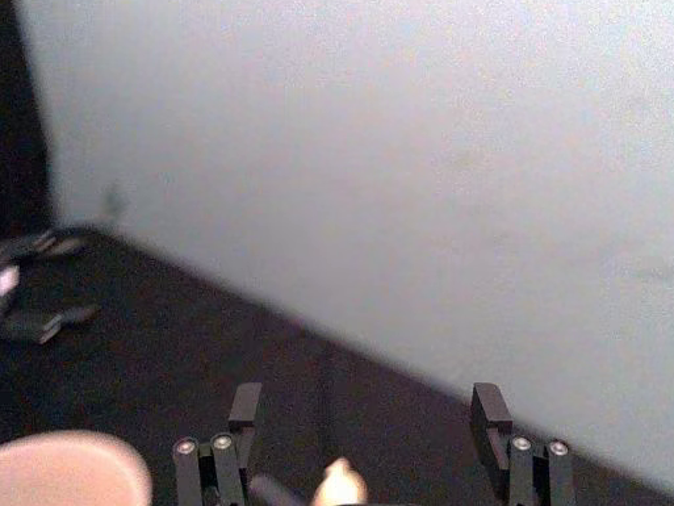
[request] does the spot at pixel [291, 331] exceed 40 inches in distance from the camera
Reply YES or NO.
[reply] NO
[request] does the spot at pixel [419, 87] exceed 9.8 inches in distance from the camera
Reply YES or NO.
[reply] YES
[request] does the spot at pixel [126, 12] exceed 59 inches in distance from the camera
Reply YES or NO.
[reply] NO
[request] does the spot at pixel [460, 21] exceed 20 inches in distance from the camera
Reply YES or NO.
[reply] NO
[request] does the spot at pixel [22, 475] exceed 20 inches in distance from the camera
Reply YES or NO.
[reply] NO
